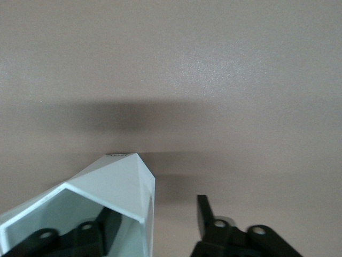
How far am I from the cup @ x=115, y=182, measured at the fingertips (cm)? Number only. 4.3
